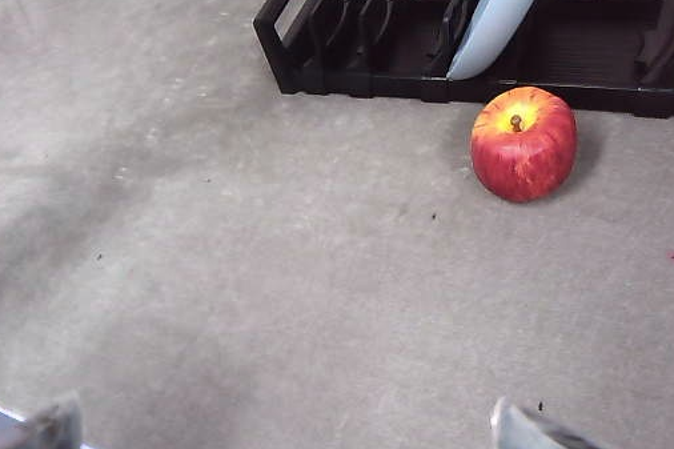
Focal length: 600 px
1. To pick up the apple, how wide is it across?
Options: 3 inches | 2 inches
3 inches
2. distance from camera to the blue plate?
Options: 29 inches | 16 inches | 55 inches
16 inches
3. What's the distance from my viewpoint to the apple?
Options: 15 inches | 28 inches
15 inches
